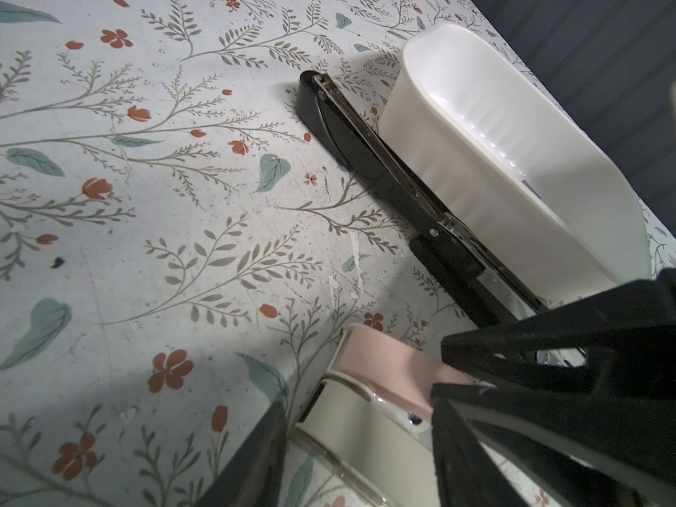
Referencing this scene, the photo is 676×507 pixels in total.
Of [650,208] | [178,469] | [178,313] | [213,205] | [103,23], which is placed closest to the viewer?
[178,469]

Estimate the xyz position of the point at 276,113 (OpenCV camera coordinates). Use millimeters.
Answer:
(-45, -98, 218)

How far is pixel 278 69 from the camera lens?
0.789 ft

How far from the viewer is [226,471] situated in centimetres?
6.8

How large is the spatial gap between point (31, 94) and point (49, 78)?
0.045 ft

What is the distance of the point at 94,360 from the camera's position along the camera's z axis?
0.124m

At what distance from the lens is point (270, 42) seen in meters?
0.251

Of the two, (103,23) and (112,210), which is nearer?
(112,210)

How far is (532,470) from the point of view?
0.323ft

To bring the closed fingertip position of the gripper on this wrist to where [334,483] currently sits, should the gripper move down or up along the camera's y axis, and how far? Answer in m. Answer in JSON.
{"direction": "down", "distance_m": 0.049}

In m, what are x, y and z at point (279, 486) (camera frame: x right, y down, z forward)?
(-0.017, 0.066, 0.088)

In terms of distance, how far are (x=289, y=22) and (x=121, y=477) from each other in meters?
0.328

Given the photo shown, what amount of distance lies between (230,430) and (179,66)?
215 mm

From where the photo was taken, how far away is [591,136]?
506 millimetres

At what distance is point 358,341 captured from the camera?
5.39 inches

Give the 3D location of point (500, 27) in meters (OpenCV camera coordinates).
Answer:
(0.337, -0.438, 0.564)

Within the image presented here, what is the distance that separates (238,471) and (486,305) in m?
0.182

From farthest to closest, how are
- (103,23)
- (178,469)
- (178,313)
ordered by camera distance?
1. (103,23)
2. (178,313)
3. (178,469)

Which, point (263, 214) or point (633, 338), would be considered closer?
point (633, 338)

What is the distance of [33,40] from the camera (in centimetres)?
17.4

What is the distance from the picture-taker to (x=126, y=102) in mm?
178

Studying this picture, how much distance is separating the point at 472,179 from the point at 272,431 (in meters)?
0.188

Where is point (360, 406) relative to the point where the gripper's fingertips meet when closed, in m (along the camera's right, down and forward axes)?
(0.003, 0.009, 0.025)

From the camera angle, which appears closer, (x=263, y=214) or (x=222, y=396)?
(x=222, y=396)

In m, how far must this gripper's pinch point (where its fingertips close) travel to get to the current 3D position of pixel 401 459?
0.036

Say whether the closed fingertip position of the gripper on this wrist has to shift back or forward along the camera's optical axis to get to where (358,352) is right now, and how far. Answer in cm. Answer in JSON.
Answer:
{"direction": "forward", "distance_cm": 3.9}

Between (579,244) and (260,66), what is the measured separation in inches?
10.43
